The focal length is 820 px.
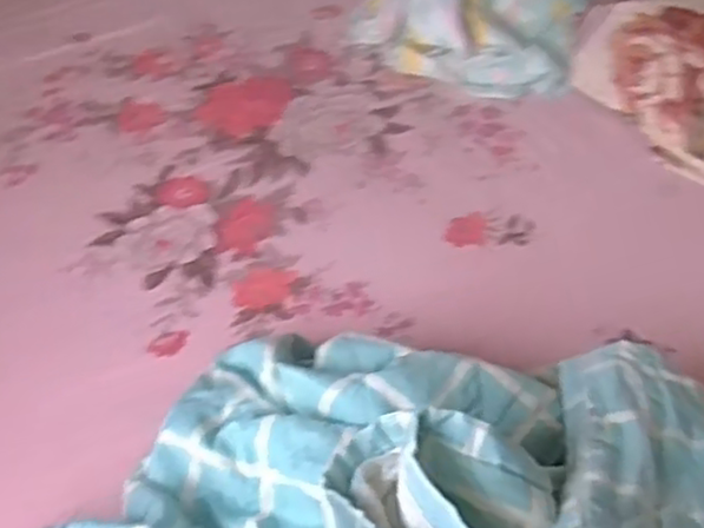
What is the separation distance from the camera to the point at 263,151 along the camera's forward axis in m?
1.047

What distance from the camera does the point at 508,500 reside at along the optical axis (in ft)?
1.745

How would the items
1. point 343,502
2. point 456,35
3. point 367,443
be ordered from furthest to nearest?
1. point 456,35
2. point 367,443
3. point 343,502

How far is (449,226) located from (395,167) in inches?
4.34

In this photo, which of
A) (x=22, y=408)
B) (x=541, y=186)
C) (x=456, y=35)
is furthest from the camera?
(x=456, y=35)

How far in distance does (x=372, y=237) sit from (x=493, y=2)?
1.292ft

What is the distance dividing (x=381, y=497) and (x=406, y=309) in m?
0.314

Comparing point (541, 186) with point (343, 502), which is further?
point (541, 186)

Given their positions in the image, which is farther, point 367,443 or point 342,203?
point 342,203

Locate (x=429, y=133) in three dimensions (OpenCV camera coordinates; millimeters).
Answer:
(99, -164, 1031)

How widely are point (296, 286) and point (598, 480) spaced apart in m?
0.451

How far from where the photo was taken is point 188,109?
1.109 meters

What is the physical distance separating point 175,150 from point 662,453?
2.332 feet

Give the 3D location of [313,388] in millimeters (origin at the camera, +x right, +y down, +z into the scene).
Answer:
(-34, 111, 743)

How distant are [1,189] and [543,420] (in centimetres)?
72.6

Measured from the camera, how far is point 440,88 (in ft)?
3.611

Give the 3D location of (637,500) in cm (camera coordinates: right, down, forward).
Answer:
(19.1, 15.8, 54.3)

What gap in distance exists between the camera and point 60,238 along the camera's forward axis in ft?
3.231

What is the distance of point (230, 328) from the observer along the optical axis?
2.933 ft

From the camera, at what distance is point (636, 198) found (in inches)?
38.13

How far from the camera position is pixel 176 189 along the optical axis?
3.348ft

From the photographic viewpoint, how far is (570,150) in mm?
1003

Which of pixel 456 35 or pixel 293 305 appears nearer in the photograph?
pixel 293 305
